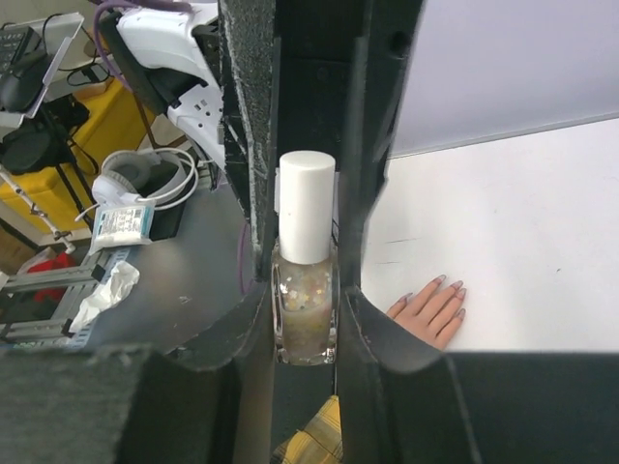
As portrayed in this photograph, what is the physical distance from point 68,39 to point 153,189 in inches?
14.21

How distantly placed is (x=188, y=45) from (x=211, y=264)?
1.430ft

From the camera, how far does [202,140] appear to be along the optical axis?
488 mm

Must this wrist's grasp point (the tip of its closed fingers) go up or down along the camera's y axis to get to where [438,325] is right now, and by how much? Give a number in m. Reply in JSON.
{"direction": "down", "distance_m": 0.096}

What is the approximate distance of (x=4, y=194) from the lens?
2.160 metres

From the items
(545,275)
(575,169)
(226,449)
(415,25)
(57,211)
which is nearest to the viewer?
(226,449)

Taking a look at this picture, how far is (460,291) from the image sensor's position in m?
0.516

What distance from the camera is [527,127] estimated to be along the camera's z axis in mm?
763

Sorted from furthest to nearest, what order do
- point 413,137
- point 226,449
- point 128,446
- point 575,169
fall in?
point 413,137 → point 575,169 → point 226,449 → point 128,446

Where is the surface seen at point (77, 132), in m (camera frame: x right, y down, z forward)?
(-1.499, -0.669, 2.407)

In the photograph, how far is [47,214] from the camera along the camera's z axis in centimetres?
222.0

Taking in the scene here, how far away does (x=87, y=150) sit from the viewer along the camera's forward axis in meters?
2.396

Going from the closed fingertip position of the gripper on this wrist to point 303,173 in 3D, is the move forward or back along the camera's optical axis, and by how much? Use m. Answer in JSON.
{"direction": "back", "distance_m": 0.049}

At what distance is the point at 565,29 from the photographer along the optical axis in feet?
2.036

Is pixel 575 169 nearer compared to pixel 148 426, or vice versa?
pixel 148 426

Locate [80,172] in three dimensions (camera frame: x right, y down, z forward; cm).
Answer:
(-130.5, -36.5, 212.4)

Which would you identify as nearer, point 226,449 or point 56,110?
point 226,449

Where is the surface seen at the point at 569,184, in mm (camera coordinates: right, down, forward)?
(407, -83, 588)

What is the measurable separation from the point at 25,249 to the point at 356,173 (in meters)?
2.817

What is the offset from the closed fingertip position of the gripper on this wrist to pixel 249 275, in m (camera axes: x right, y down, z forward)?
(-0.106, 0.051, 0.508)

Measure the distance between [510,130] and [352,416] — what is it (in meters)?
0.846

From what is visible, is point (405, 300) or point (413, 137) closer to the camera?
point (405, 300)

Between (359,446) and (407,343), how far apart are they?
23 mm

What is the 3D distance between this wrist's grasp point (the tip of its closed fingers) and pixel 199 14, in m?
0.283

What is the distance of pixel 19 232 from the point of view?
228.9cm

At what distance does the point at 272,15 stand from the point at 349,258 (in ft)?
0.276

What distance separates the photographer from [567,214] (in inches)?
21.86
